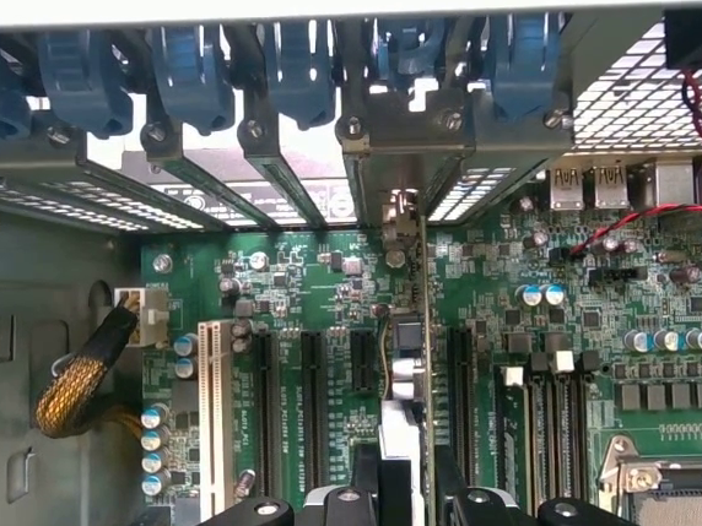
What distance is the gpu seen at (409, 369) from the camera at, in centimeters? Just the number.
14.2
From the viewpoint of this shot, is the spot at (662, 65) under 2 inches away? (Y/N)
N
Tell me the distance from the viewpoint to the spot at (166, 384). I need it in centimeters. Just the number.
20.7
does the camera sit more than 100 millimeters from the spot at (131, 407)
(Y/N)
Y
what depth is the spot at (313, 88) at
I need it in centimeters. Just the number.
8.9
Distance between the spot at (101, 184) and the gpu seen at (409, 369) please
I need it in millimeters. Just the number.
96
